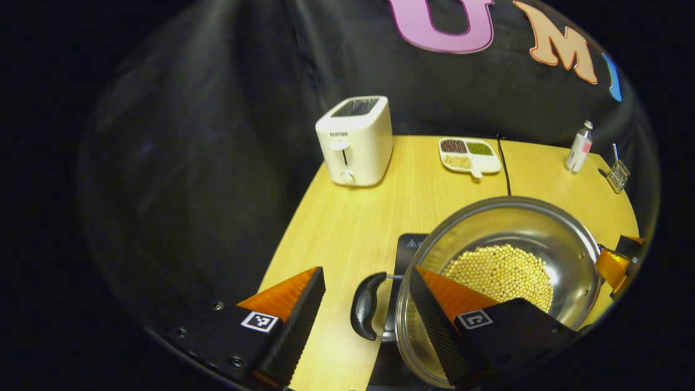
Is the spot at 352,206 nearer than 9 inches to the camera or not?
nope
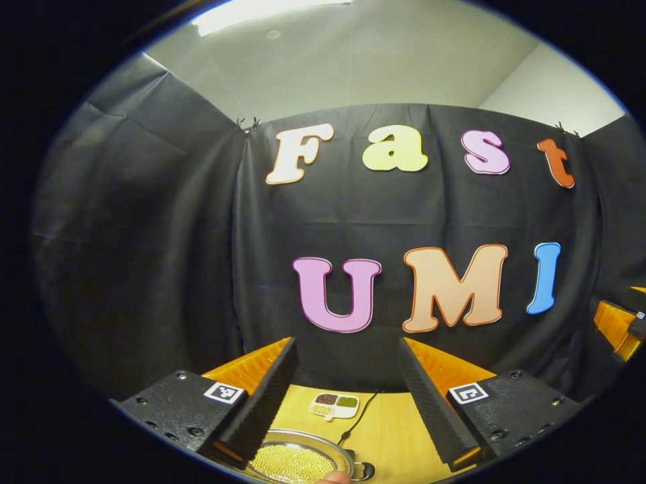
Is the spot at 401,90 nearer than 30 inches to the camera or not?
nope
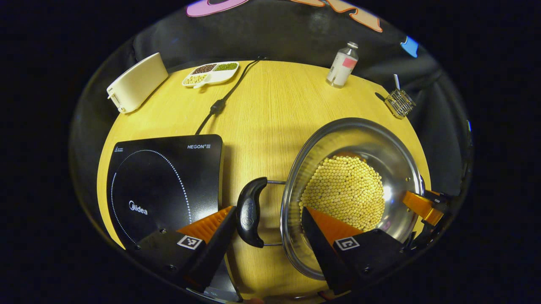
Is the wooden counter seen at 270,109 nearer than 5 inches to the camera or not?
nope
